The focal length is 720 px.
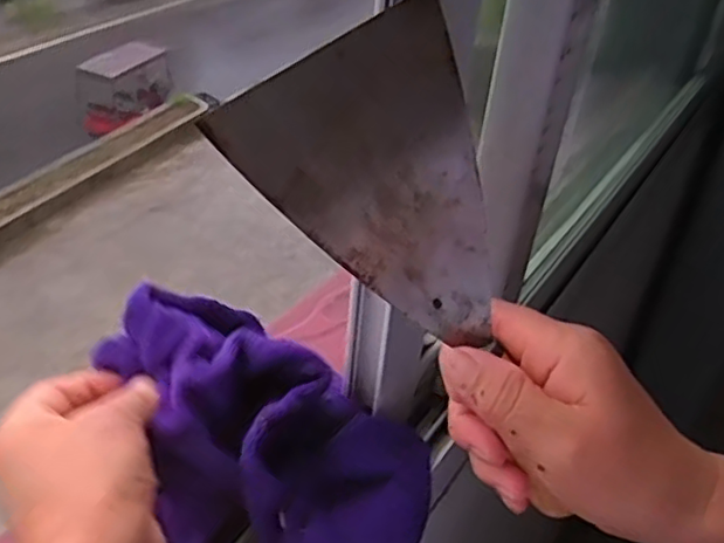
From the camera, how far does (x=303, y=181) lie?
0.879 ft

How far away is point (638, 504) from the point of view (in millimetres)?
257

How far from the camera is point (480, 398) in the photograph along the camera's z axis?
26.5 cm

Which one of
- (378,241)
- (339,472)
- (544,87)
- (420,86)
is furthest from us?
(339,472)

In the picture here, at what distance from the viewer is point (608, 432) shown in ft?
0.831

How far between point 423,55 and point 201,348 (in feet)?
0.679

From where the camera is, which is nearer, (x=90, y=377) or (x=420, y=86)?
(x=420, y=86)

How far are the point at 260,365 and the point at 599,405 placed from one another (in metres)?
0.173

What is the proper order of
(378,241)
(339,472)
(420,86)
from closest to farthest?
(420,86) < (378,241) < (339,472)

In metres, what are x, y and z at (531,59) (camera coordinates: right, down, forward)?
(0.081, -0.101, 0.339)

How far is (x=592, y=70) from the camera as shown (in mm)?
955

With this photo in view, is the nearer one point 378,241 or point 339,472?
point 378,241

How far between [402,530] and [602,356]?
0.542 feet

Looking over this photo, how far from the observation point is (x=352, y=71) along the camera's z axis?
9.76 inches

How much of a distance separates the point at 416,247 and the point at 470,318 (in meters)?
0.036

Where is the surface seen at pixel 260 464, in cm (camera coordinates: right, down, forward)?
(-4.9, 9.3, 35.5)

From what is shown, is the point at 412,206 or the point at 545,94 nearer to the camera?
the point at 412,206

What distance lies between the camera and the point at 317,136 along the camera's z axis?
260 mm

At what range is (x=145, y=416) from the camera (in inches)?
13.54

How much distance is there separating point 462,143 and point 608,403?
0.109 metres

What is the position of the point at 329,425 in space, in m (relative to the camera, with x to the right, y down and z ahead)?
(-0.017, 0.084, 0.396)

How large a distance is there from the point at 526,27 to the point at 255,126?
147mm

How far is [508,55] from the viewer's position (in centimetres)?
34.3
